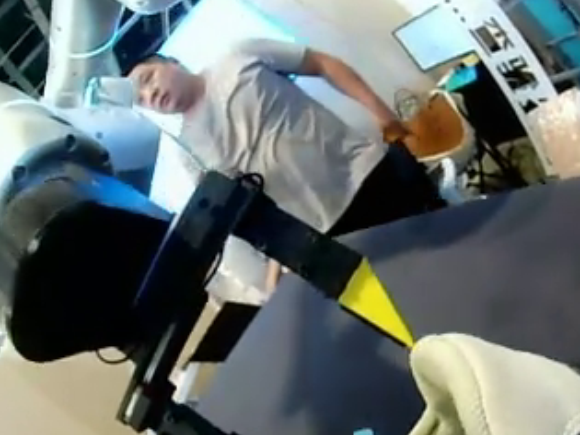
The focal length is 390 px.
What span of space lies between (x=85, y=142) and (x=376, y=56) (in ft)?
7.798

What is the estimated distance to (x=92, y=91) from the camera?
566 millimetres

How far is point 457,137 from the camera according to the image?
1.599m

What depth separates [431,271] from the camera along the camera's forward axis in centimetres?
37.3

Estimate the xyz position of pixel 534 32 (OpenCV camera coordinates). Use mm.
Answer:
(1191, -1059, 1582)

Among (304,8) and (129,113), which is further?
(304,8)

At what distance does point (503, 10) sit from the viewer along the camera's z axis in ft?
4.058

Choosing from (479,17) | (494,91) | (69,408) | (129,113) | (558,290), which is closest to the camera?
(558,290)

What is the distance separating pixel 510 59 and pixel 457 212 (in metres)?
1.378

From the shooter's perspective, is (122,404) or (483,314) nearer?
(122,404)

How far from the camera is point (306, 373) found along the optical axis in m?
0.457

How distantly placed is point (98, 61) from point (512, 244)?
0.583 meters

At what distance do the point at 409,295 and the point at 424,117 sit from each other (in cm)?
150.1

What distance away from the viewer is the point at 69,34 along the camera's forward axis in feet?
1.371

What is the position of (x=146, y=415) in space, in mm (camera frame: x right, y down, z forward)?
(-73, 92, 163)

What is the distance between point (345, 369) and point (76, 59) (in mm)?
548

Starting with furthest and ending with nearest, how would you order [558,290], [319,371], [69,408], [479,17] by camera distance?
[69,408], [479,17], [319,371], [558,290]

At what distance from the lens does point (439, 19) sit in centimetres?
203.0

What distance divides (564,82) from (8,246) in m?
1.743

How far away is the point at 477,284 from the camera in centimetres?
29.1

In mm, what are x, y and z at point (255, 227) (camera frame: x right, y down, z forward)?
(-15, 4, 167)

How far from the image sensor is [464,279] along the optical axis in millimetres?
313

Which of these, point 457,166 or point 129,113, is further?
point 457,166
